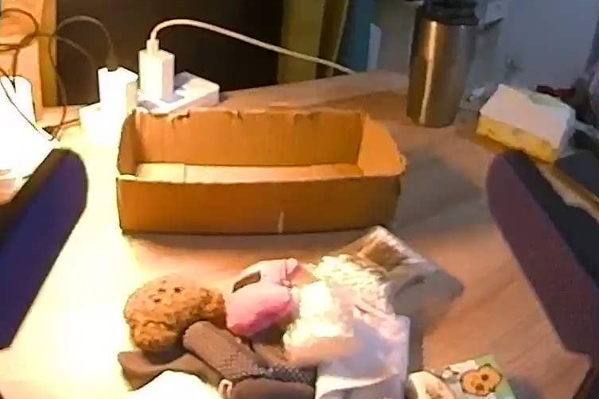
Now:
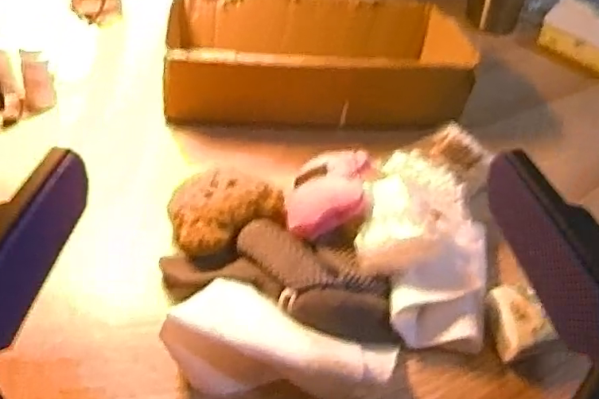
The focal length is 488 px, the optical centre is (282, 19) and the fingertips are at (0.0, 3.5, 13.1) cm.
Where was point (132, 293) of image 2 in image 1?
[97, 383]
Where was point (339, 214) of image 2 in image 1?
[270, 316]
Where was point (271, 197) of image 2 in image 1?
[212, 301]
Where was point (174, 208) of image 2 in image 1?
[128, 312]
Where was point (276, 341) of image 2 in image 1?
out of view
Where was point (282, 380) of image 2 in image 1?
out of view
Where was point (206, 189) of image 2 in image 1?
[155, 296]
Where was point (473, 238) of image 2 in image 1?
[397, 329]
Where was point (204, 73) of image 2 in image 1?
[151, 190]
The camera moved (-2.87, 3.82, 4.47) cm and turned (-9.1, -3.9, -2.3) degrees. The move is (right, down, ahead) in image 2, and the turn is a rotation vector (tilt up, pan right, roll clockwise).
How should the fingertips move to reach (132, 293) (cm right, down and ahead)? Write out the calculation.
In image 1: (97, 383)
Lens distortion: too large to triangulate
Depth ≈ 23.4 cm
Right of the camera ≈ -8.5 cm
Down from the camera ≈ 15.5 cm
From the fingertips = (right, down, depth) - fingertips = (-8.5, 15.5, 23.4) - (0.0, 3.5, 13.1) = (-8.5, 12.0, 10.3) cm
Between the fingers? no
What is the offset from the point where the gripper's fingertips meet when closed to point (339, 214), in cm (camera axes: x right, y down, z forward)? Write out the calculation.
In image 1: (270, 316)
Lens distortion: too large to triangulate
Depth ≈ 27.2 cm
Right of the camera ≈ 3.4 cm
Down from the camera ≈ 11.6 cm
From the fingertips = (right, down, depth) - fingertips = (3.4, 11.6, 27.2) - (0.0, 3.5, 13.1) = (3.4, 8.1, 14.1) cm
Between the fingers? no
